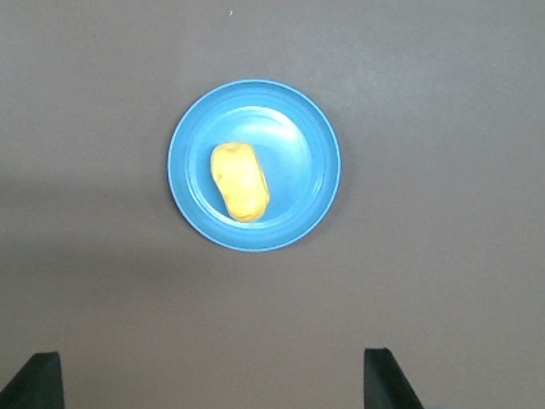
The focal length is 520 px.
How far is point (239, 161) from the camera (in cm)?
56.2
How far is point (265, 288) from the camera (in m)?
0.618
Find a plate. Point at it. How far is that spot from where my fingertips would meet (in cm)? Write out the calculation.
Where the fingertips would meet: at (213, 359), depth ≈ 16.4 cm
Plate: at (263, 113), depth ≈ 59.1 cm
Forward = object depth − fingertip depth = 59.1 − 16.4 = 42.7 cm
Right of the fingertips ≈ 2.9 cm
Down from the fingertips ≈ -12.7 cm
Distance = √(forward² + right² + down²) = √(42.7² + 2.9² + (-12.7)²) = 44.6 cm
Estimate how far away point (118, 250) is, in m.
0.615
